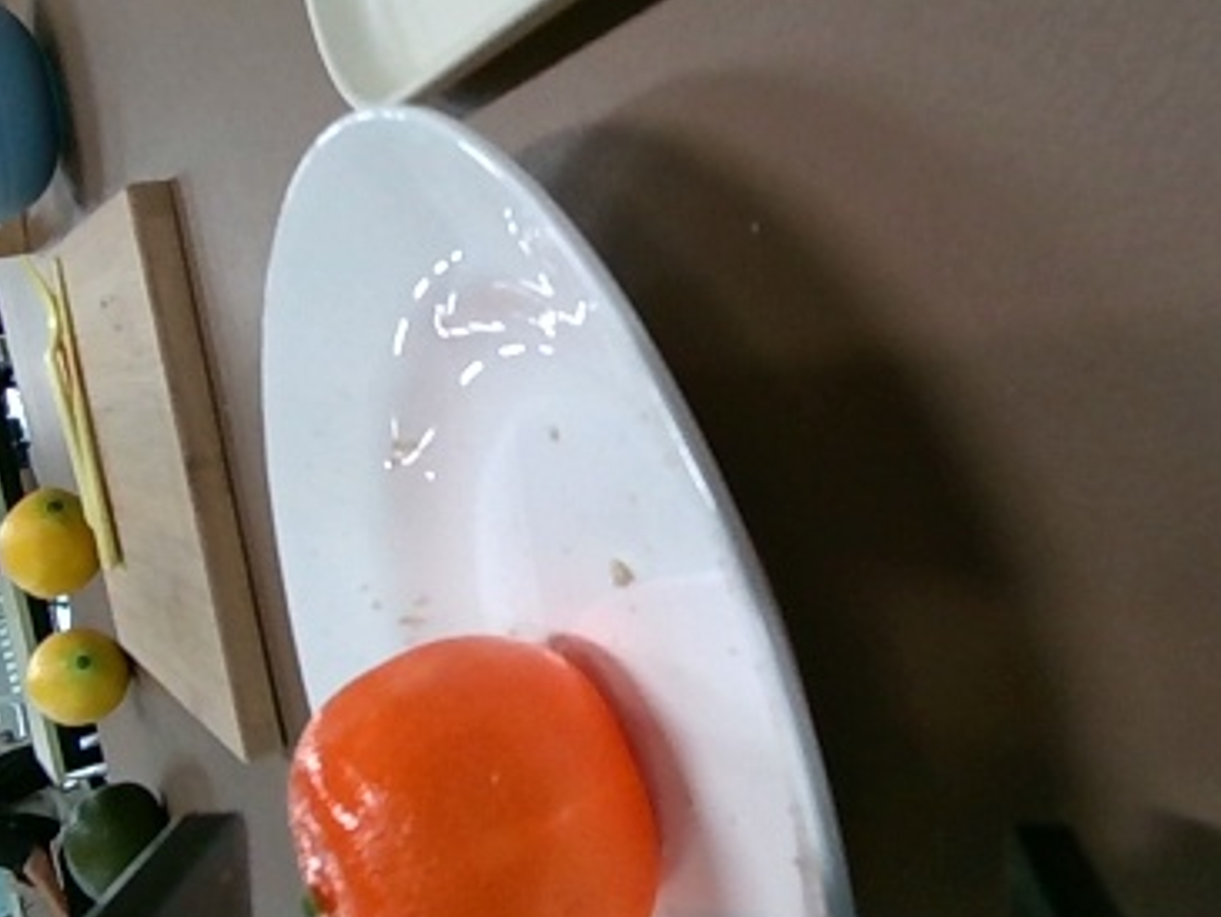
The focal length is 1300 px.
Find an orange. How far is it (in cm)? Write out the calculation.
Location: (473, 824)
Edge pixels: (307, 893), (640, 782)
Apparent span = √((640 - 307)² + (893 - 782)²) = 351 px
Physical span ≈ 6.0 cm
Depth = focal length · physical span / apparent span = 1300 · 6.0 / 351 = 22.2 cm
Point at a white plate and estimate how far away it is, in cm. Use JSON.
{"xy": [490, 466], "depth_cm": 27.2}
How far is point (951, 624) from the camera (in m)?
0.179
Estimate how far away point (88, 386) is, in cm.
69.8
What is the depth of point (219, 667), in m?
0.543
